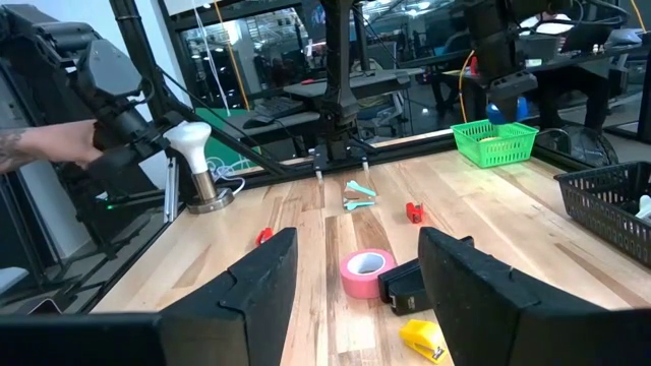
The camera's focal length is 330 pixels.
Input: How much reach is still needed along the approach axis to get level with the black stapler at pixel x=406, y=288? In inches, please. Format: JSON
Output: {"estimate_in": 6.5}
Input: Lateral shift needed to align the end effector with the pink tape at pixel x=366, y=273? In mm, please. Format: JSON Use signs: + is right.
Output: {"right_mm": 25}
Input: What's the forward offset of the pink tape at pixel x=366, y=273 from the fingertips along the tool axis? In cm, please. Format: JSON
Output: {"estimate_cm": 19.9}
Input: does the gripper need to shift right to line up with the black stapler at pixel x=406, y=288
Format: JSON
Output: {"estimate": true}
